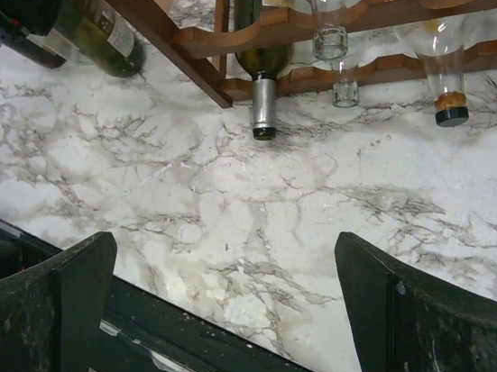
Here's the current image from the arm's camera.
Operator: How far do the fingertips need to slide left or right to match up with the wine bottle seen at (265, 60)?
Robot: 3.6 cm right.
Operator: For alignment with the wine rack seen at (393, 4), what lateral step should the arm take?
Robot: About 13.2 cm right.
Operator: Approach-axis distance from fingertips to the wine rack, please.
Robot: I'd say 24.1 cm.
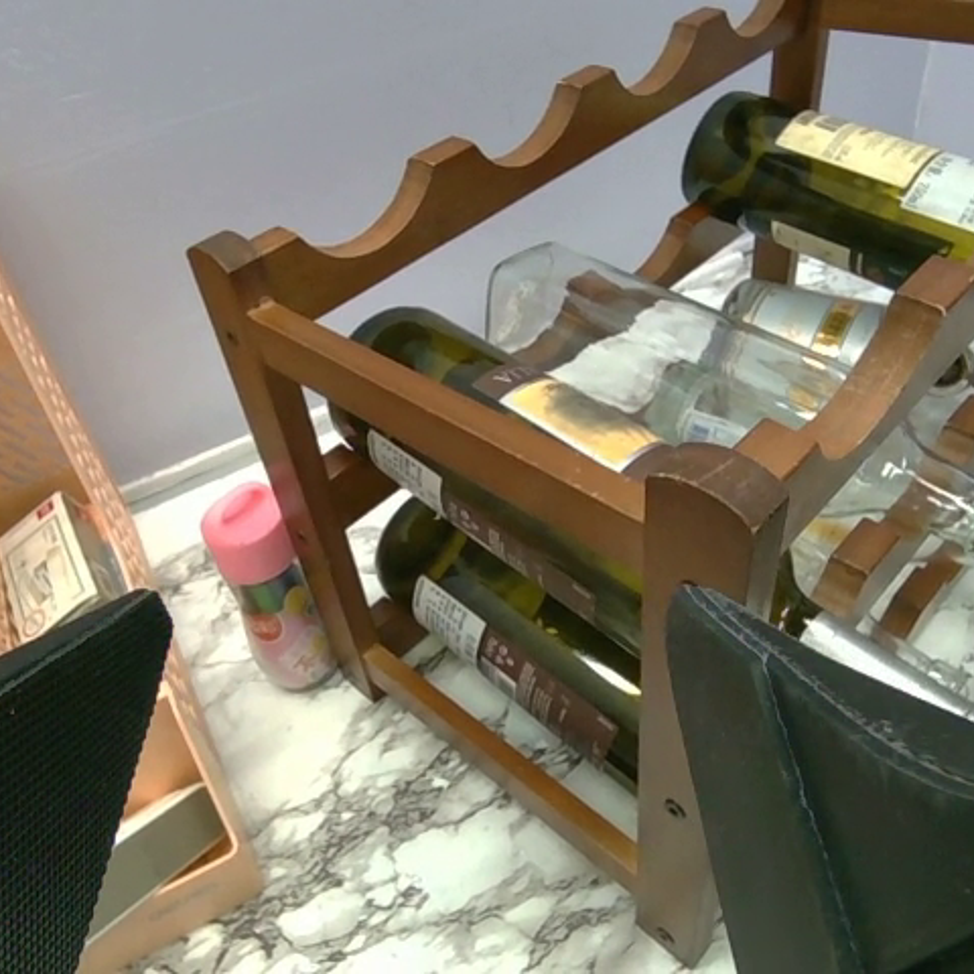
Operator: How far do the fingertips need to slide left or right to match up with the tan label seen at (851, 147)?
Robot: 22.6 cm right.
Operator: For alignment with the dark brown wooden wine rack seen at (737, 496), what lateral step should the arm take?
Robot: About 6.9 cm right.
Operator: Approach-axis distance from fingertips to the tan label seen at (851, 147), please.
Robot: I'd say 36.9 cm.
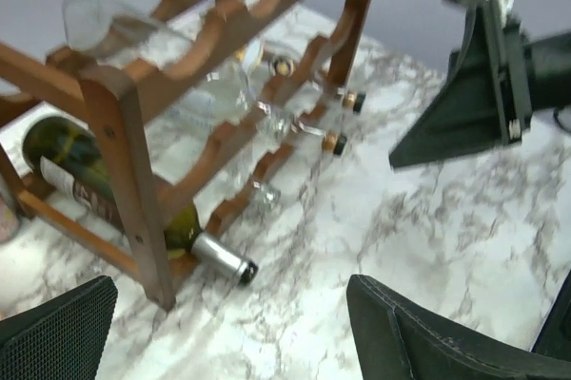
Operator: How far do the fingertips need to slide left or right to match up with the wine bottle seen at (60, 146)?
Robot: 19.9 cm left.
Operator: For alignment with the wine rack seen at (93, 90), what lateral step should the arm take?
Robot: About 7.5 cm left.
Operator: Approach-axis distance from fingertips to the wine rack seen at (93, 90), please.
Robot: I'd say 11.6 cm.
